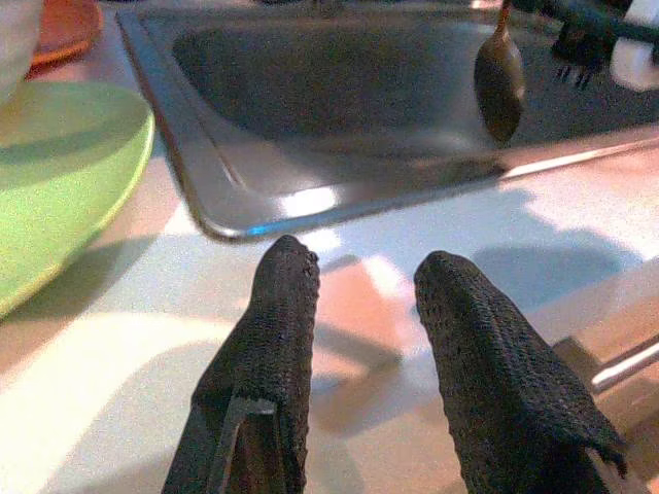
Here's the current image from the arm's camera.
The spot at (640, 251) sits 0.195 meters from the camera.
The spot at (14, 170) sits 0.176 meters from the camera.
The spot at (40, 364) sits 0.118 meters from the camera.
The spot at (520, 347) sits 0.065 meters from the camera.
